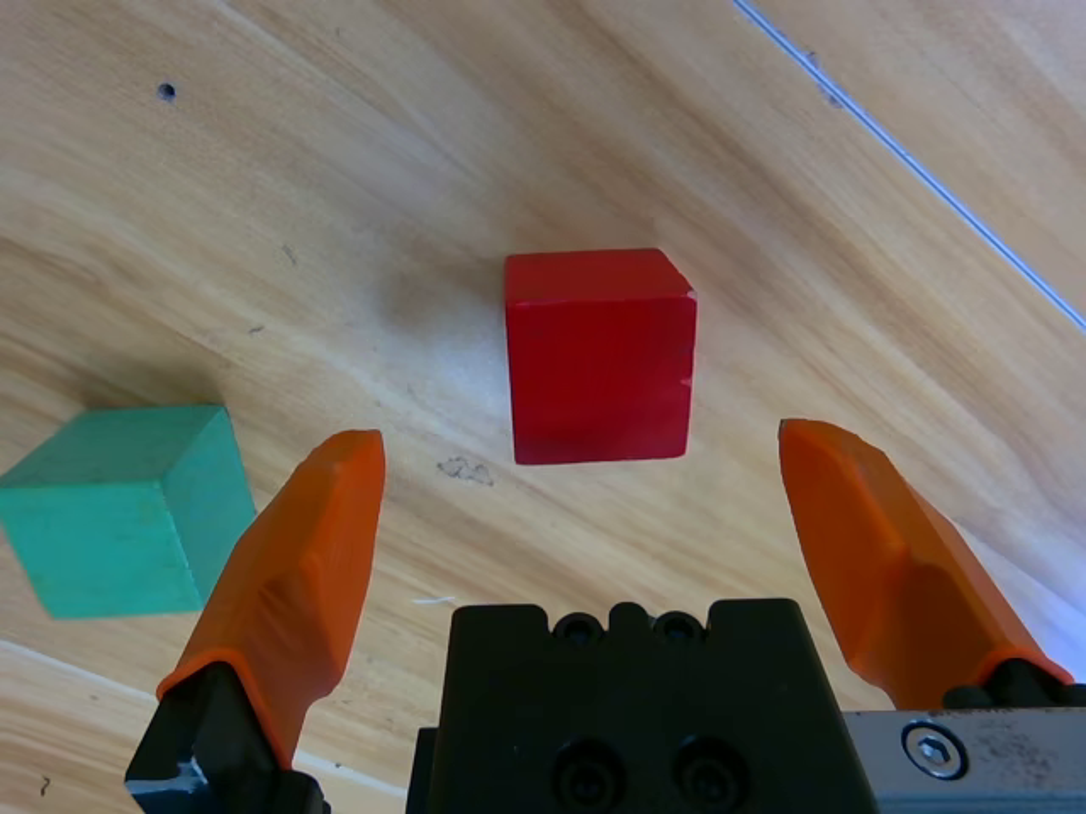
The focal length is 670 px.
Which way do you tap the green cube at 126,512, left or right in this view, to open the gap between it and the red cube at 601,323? left
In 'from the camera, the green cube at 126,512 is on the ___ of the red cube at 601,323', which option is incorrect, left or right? right
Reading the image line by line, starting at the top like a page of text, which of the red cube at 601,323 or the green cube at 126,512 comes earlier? the red cube
